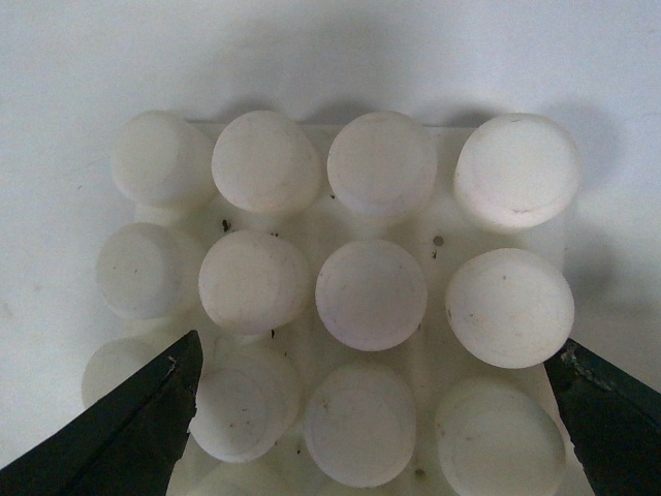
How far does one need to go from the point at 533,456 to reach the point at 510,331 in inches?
1.03

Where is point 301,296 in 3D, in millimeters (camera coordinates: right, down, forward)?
(-7, 11, 104)

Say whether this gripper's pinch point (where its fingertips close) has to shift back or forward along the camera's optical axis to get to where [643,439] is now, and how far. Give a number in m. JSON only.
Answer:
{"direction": "back", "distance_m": 0.028}

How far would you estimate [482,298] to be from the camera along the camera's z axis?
0.292 ft

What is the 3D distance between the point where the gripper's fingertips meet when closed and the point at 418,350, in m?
0.017

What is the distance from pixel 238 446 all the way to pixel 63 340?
91mm

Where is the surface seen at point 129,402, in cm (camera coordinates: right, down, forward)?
(-3.6, 2.7, 7.4)

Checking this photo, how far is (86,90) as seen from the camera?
151 millimetres

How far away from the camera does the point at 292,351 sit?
0.368ft

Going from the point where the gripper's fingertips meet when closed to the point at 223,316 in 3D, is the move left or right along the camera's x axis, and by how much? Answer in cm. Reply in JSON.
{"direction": "left", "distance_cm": 3.4}

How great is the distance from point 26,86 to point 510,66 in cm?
17.4

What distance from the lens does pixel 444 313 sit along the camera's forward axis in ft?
0.348

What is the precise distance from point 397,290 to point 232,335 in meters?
0.050

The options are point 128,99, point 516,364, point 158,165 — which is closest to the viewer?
point 516,364

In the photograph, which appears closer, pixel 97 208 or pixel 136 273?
pixel 136 273

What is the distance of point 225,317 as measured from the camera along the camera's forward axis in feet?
0.330

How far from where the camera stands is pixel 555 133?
89 millimetres

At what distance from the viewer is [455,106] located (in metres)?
0.122

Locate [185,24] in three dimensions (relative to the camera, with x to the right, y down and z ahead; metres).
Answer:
(-0.051, -0.080, 0.143)

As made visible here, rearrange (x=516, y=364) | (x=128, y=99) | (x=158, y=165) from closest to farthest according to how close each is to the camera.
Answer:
(x=516, y=364)
(x=158, y=165)
(x=128, y=99)

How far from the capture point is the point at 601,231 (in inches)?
4.43

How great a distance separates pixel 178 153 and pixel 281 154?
0.030m

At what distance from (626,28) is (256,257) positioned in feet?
0.390

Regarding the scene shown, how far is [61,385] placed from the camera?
14.5 cm

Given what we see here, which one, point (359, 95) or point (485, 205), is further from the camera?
point (359, 95)

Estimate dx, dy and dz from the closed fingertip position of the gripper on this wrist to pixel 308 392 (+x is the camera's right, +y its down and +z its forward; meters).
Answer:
(-0.014, 0.015, 0.011)

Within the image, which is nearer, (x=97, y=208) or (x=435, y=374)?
(x=435, y=374)
